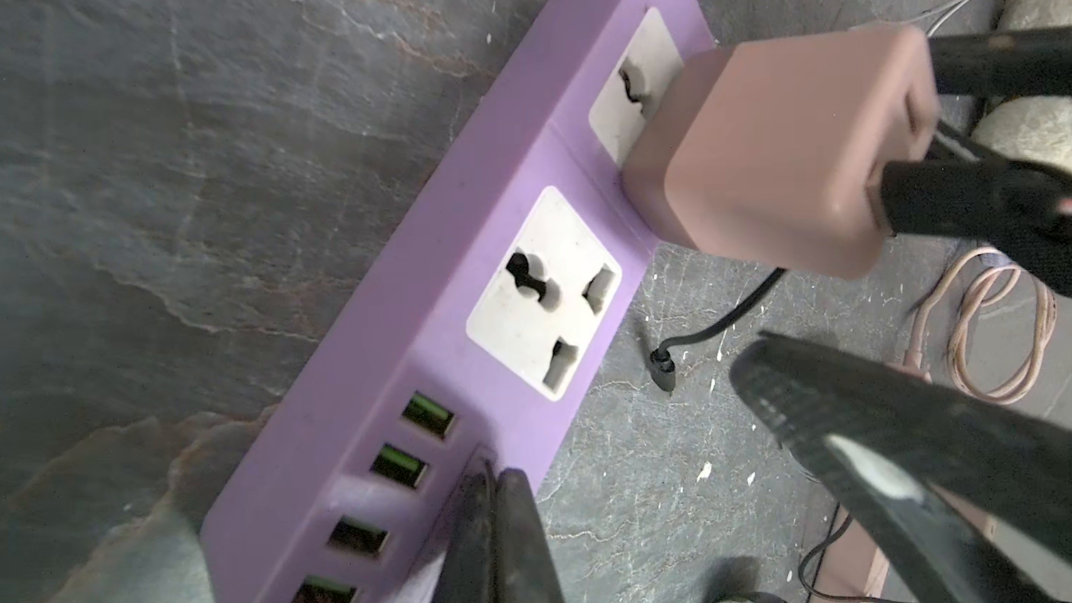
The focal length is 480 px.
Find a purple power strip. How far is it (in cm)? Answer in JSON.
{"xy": [395, 349], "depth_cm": 8.5}
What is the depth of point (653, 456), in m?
0.189
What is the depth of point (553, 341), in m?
0.103
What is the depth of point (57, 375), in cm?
7.8
